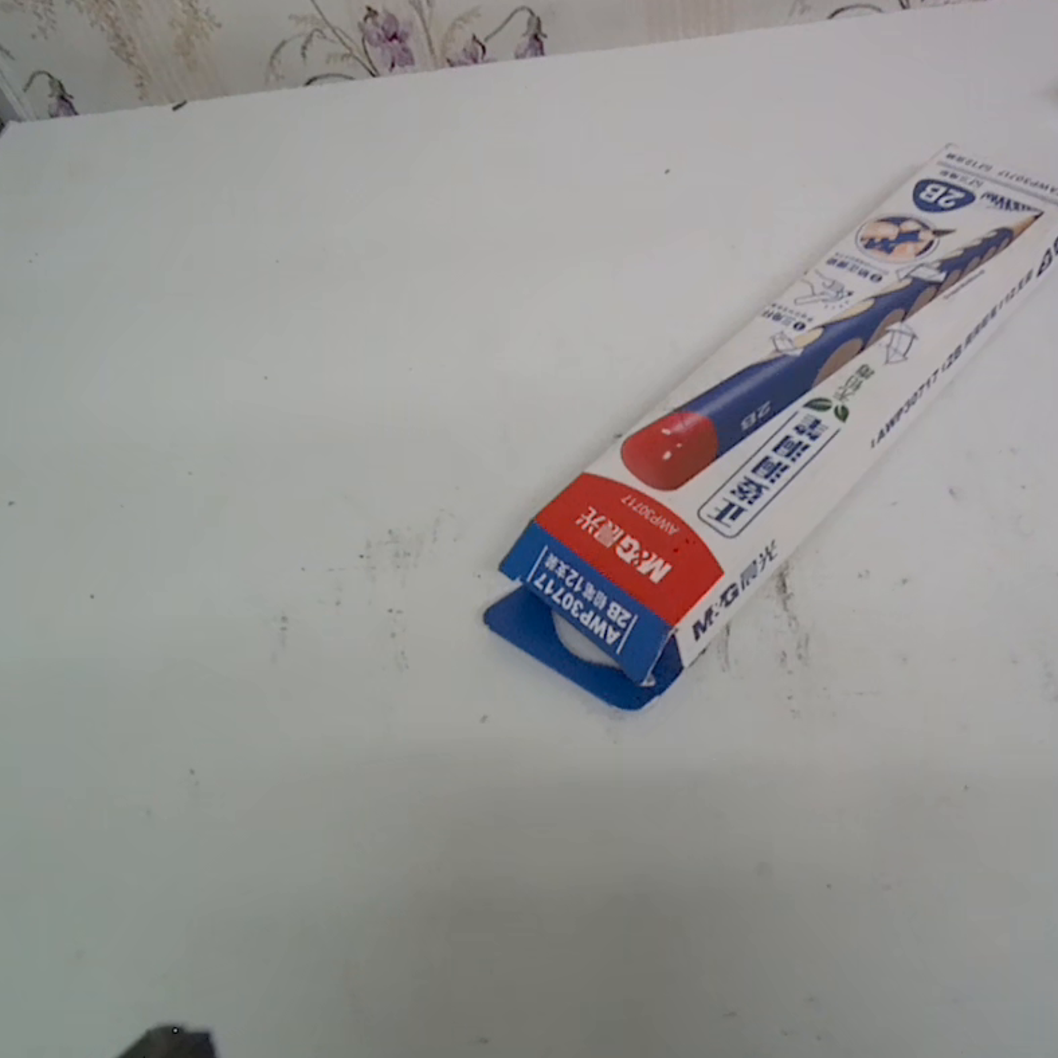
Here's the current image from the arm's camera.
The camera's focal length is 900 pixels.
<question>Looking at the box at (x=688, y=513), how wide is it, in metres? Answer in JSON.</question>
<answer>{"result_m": 0.052}</answer>
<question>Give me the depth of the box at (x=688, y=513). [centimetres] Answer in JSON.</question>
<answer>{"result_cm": 21.2}</answer>
